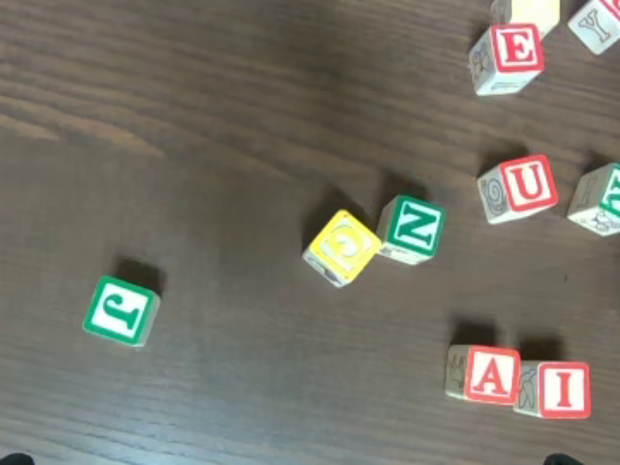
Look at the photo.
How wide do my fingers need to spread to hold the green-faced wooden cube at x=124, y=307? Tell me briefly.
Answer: Around 0.033m across.
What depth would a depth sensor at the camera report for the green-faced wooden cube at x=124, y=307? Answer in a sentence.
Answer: It's about 0.290m away.
